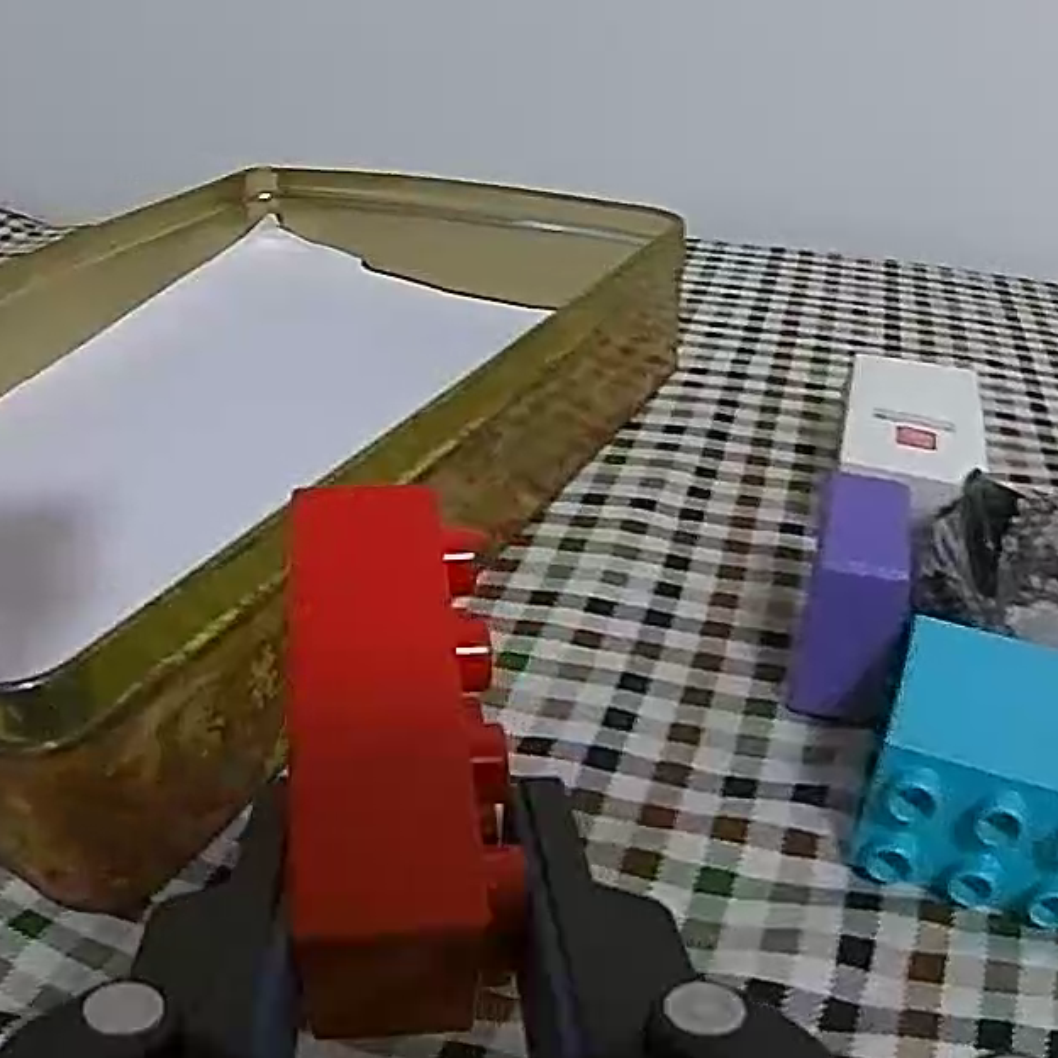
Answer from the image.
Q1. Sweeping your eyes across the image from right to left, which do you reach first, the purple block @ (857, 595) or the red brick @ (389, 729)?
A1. the purple block

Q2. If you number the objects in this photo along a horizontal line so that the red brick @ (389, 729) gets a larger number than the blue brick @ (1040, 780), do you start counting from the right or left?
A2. right

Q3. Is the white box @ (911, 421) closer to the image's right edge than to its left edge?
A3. yes

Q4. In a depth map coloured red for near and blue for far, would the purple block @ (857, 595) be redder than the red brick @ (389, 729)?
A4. no

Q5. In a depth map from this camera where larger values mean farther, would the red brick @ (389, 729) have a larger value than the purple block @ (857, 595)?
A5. no

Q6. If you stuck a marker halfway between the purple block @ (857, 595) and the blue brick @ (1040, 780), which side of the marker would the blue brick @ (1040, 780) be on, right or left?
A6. right

